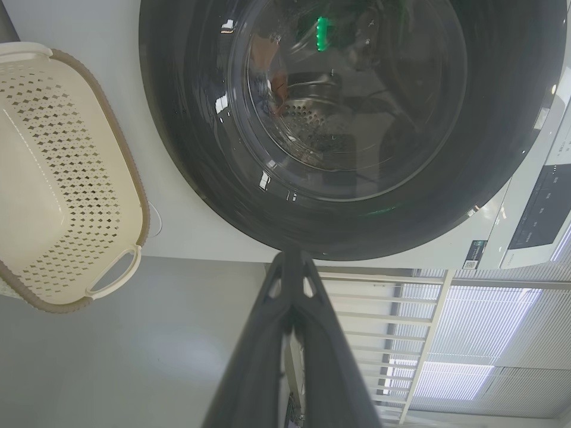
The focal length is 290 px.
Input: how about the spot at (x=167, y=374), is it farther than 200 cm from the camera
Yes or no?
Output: No
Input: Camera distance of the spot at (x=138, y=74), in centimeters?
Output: Approximately 38.1 cm
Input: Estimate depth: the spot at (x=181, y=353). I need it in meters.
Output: Approximately 0.823 m
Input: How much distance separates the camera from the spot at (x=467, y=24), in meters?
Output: Approximately 0.281 m
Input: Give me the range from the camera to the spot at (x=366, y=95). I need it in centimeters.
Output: Approximately 37.0 cm
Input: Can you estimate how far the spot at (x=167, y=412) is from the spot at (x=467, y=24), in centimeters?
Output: Approximately 98.5 cm
